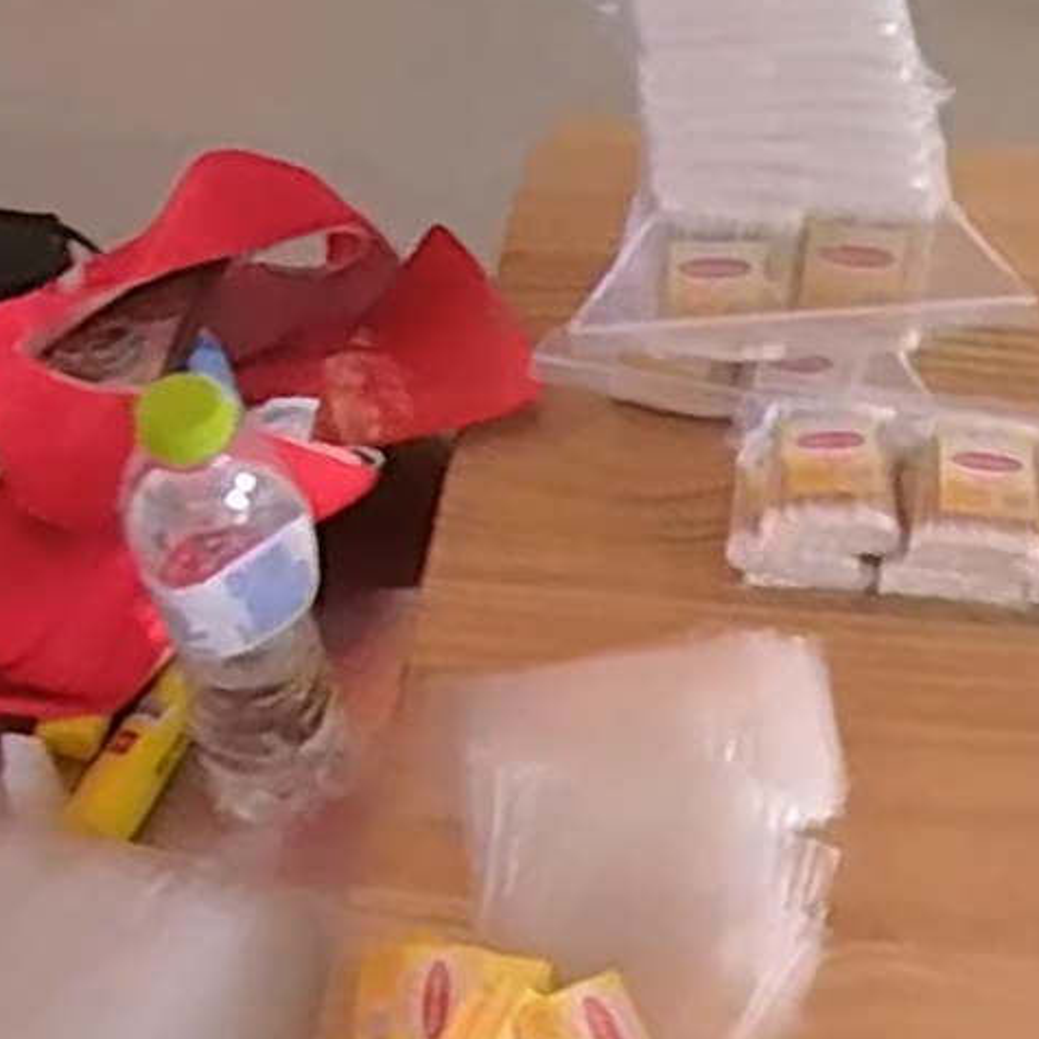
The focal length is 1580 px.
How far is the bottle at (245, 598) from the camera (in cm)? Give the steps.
Edge pixels: (166, 374), (311, 805)
Real span ≈ 17.6 cm
Span in the image = sqrt((311 - 166)^2 + (805 - 374)^2) = 455 px
Distance = focal length * real span / span in the image = 1580 * 17.6 / 455 = 61.1 cm
